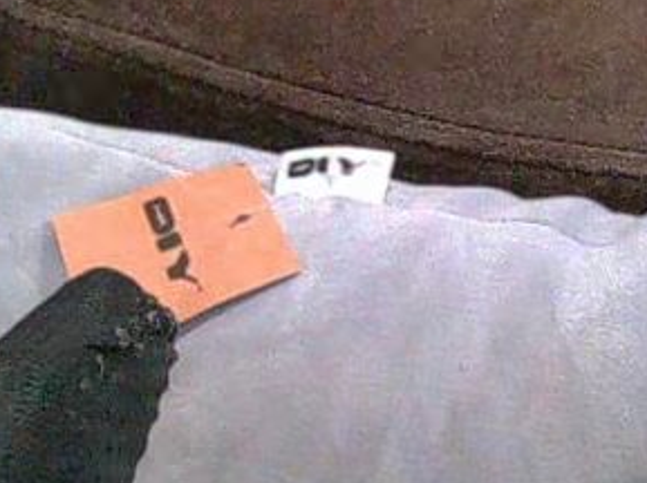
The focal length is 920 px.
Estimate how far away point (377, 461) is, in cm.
19.0
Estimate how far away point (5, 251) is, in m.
0.232
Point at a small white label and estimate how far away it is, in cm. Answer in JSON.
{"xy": [357, 173], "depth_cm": 22.7}
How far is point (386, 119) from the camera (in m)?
0.255
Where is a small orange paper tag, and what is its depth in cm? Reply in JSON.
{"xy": [198, 238], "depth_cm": 21.9}
